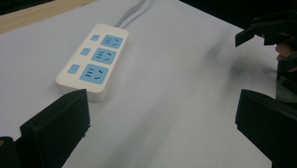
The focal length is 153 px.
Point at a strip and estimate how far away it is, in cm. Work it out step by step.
Position in the image: (94, 61)
Edge pixels: (73, 53), (115, 70)
Span in pixels = sqrt((115 - 73)^2 + (70 - 53)^2) = 45 px
Actual span ≈ 7.4 cm
Distance from the camera = focal length * actual span / span in pixels = 153 * 7.4 / 45 = 25.2 cm
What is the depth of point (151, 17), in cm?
42.3
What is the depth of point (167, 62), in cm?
32.2
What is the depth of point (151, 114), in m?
0.242
